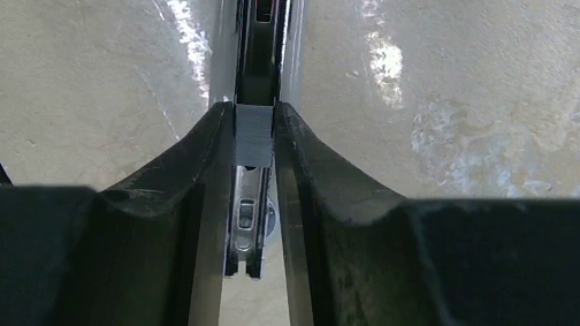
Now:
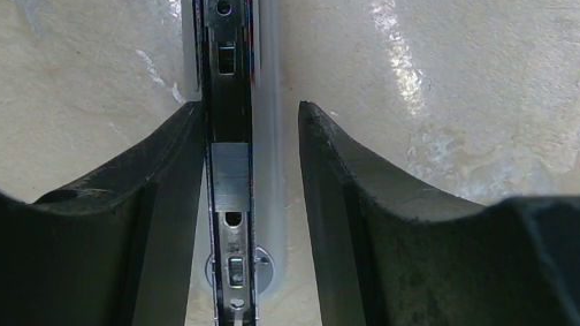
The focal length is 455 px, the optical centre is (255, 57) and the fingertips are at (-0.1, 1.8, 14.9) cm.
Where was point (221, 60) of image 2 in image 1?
[258, 9]
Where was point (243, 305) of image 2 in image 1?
[248, 247]
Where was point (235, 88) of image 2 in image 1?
[268, 37]
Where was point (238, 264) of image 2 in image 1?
[248, 208]
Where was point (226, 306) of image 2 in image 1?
[232, 247]
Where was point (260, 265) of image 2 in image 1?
[266, 213]
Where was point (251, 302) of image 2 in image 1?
[257, 246]
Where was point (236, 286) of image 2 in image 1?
[244, 228]
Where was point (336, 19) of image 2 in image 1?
out of view
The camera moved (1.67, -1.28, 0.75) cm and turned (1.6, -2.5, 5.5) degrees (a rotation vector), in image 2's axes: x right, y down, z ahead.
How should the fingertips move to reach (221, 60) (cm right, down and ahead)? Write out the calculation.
In image 1: (258, 9)
Lens distortion: small
Corrected for the turn = (258, 9) rotated by (-1.6, 2.5, -5.5) degrees = (274, 21)
Shift in x = 274 - 221 = 53 px
Pixels from centre = 274 - 255 = 19 px
Depth = (focal length × move right - pixels from centre × move ahead) / shift = (455 × 1.67 - 19 × 0.75) / 53 = (759.85 - 14.25) / 53 = 745.6 / 53 = 14.1 cm
Right of the camera = (x - centre x) × depth / focal length = (221 - 255) × 14.1 / 455 = -1.1 cm
Down from the camera = (y - centre y) × depth / focal length = (60 - 57) × 14.1 / 455 = 0.1 cm
From the fingertips = (right, down, depth) - fingertips = (-1.1, 0.1, 14.1) - (-0.1, 1.8, 14.9) = (-1.0, -1.7, -0.8) cm
If I closed now, would that point be between the fingertips? maybe
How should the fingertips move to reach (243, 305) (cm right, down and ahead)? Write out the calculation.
In image 1: (248, 247)
Lens distortion: small
Corrected for the turn = (248, 247) rotated by (-1.6, 2.5, -5.5) degrees = (287, 261)
Shift in x = 287 - 243 = 44 px
Pixels from centre = 287 - 255 = 32 px
Depth = (focal length × move right - pixels from centre × move ahead) / shift = (455 × 1.67 - 32 × 0.75) / 44 = (759.85 - 24) / 44 = 735.85 / 44 = 16.7 cm
Right of the camera = (x - centre x) × depth / focal length = (243 - 255) × 16.7 / 455 = -0.4 cm
Down from the camera = (y - centre y) × depth / focal length = (305 - 57) × 16.7 / 455 = 9.1 cm
From the fingertips = (right, down, depth) - fingertips = (-0.4, 9.1, 16.7) - (-0.1, 1.8, 14.9) = (-0.3, 7.3, 1.8) cm
If I closed now, would that point be between the fingertips? no
